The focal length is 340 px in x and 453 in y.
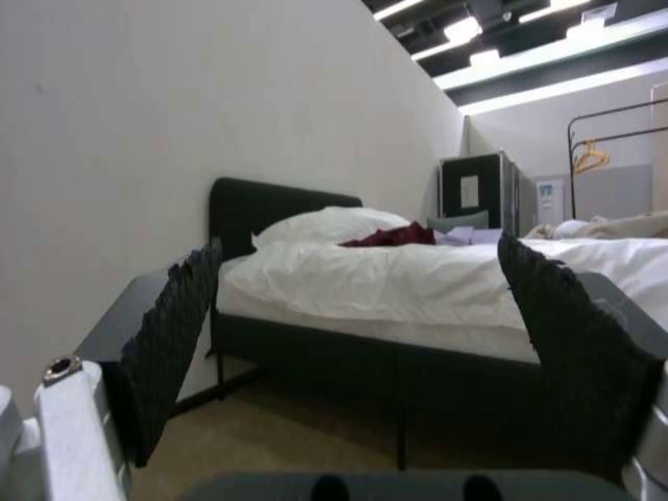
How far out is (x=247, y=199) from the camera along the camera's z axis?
172.3 cm

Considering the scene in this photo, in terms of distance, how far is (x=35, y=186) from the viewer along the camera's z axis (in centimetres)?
108.6

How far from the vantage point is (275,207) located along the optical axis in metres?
1.868

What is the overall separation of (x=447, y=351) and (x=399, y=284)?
8.04 inches

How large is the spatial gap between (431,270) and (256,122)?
1241 millimetres

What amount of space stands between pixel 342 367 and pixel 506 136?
16.386 ft

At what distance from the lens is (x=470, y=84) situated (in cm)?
713.2

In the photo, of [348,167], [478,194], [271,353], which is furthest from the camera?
[478,194]

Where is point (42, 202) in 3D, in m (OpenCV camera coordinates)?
(-0.958, -0.116, 1.098)

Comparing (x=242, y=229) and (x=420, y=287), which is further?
(x=242, y=229)

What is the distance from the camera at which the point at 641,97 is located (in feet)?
13.856

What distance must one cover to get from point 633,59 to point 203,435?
7653 mm

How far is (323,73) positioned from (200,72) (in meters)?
1.004

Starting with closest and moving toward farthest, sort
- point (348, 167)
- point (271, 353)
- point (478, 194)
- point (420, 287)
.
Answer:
point (420, 287)
point (271, 353)
point (348, 167)
point (478, 194)

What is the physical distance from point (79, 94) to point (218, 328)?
88.5 centimetres

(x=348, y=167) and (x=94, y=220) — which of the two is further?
(x=348, y=167)

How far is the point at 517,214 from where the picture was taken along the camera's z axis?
4.684 m

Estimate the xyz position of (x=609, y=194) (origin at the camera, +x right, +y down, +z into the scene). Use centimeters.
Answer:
(355.7, -52.8, 429.4)

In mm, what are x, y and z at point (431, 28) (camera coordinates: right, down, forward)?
(1902, -3238, 6533)

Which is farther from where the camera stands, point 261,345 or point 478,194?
point 478,194

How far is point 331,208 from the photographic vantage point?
176.1cm

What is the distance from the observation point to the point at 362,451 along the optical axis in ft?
3.946

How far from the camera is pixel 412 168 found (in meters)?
3.696
